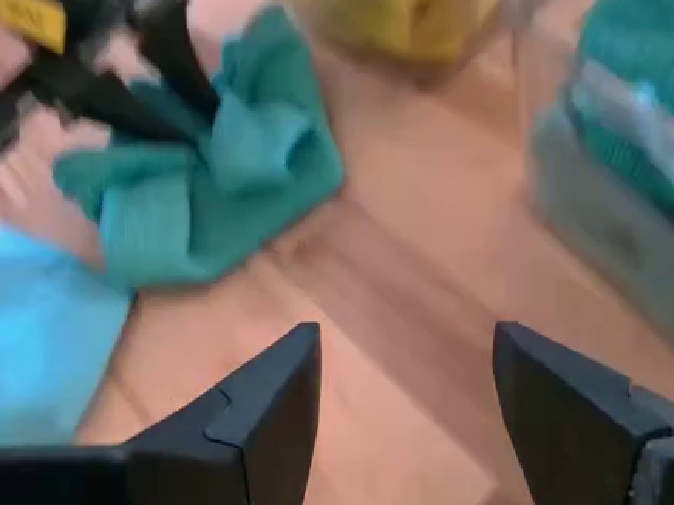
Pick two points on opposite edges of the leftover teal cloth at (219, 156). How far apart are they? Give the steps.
Physical span ≈ 13.8 cm
Opposite edges: (99, 227), (320, 97)
Span in the image = √((320 − 99)² + (227 − 97)²) = 256 px
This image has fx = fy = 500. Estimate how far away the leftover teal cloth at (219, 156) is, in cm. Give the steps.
Distance = focal length × physical span ÷ span in the image = 500 × 13.8 ÷ 256 = 27.0 cm
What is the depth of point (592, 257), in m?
0.226
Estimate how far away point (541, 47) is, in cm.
29.7
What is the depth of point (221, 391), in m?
0.072
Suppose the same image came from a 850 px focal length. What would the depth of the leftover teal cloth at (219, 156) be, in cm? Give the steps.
Distance = focal length × physical span ÷ span in the image = 850 × 13.8 ÷ 256 = 45.8 cm
